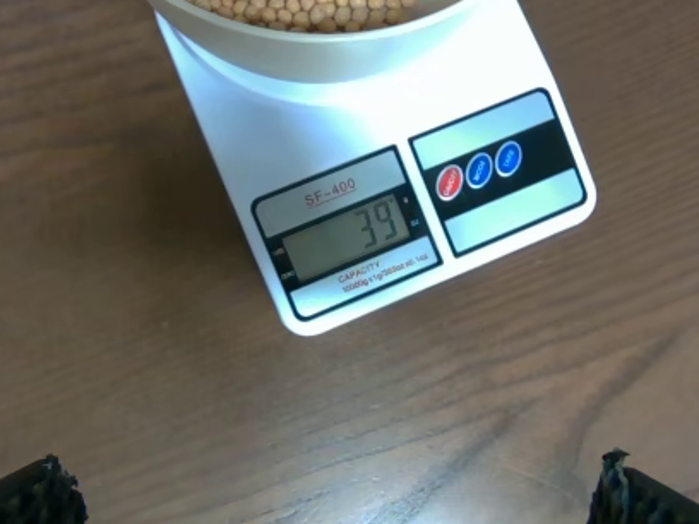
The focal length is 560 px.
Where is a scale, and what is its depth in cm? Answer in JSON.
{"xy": [230, 112], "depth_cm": 23.3}
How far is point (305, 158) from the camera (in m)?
0.234
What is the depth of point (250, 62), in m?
0.181
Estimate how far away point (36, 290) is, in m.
0.243
